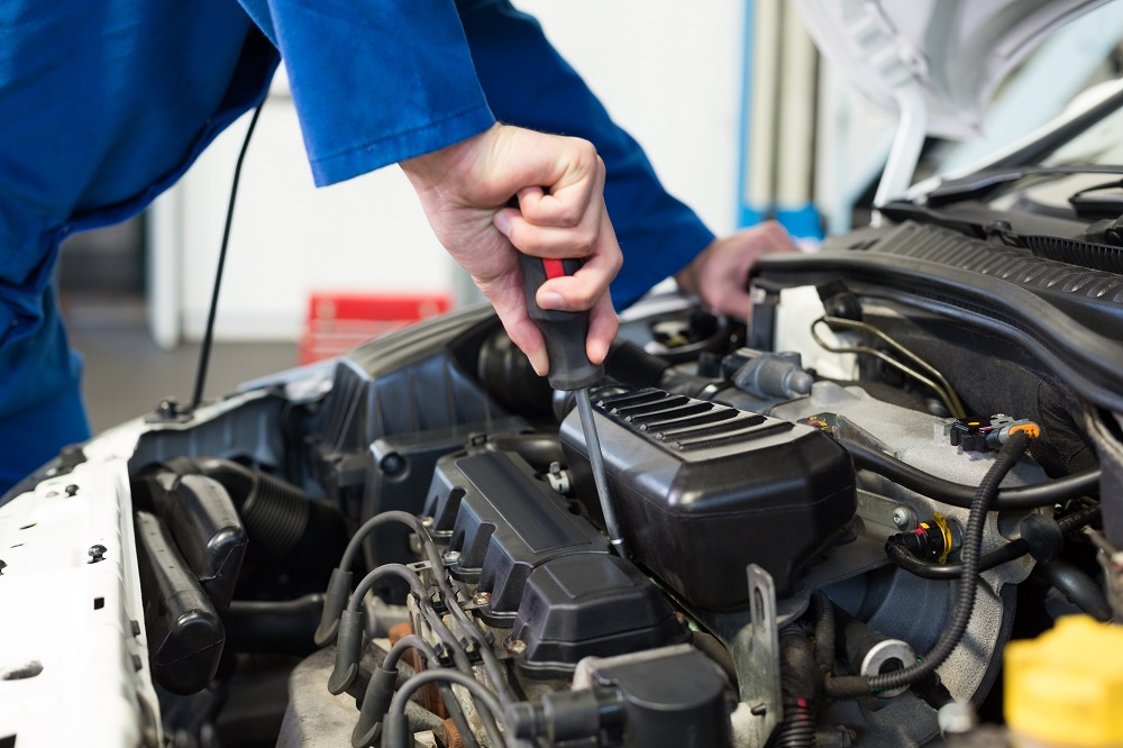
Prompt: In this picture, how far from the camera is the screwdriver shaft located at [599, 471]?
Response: 105.2 cm

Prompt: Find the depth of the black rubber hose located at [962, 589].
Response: 95.6 cm

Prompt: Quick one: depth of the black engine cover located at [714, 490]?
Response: 95.7 cm

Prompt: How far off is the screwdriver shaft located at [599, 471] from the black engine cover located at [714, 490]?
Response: 11.7 cm

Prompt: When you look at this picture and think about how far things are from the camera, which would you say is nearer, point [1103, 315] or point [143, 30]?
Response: Point [1103, 315]

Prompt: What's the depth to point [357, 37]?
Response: 102.4 cm

